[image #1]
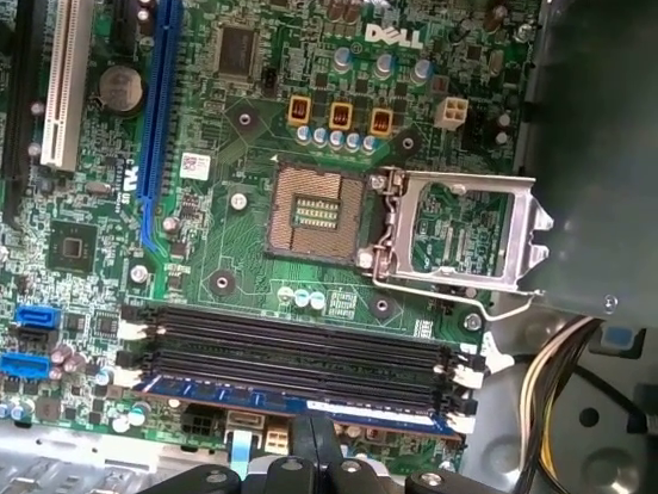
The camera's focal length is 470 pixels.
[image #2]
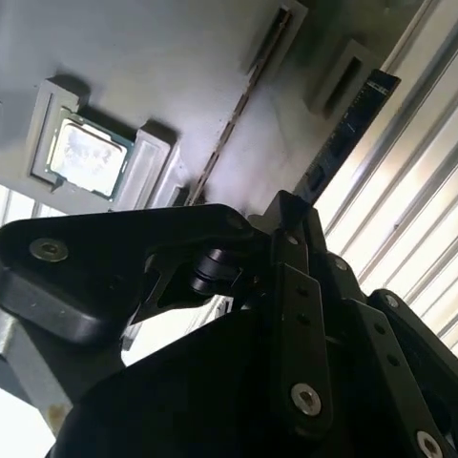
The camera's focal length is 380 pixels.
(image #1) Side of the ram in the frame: left.
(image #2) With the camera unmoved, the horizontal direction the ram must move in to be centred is left.
